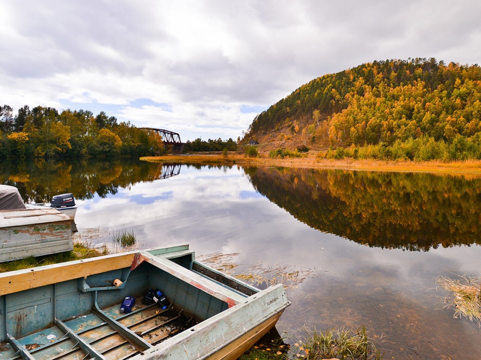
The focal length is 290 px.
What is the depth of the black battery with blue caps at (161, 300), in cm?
550.4
